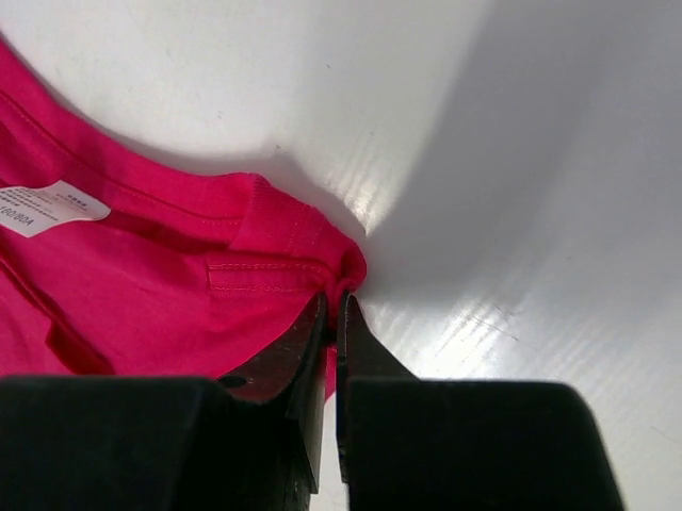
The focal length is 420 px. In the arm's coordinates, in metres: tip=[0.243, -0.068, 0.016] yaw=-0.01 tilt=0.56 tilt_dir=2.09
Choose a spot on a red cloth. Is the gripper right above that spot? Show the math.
Red cloth: at (199, 268)
Going straight down, the gripper lands at: (342, 294)
Offset right in the picture ~ -0.055 m
Offset up in the picture ~ 0.007 m
Picture right, in the arm's axes = (cos(yaw), sin(yaw)) = (cos(-0.01), sin(-0.01)) = (1.000, -0.010)
Picture up, in the arm's axes = (-sin(yaw), cos(yaw)) = (0.010, 1.000)
Move = offset right * picture right + offset up * picture up = -0.055 * (1.000, -0.010) + 0.007 * (0.010, 1.000) = (-0.055, 0.008) m
New position = tip + move = (0.243, -0.068) + (-0.055, 0.008) = (0.188, -0.060) m
Distance to move = sqrt((-0.055)**2 + 0.008**2) = 0.056 m
Lined up (within 0.02 m)? 0.056 >= 0.02, so no
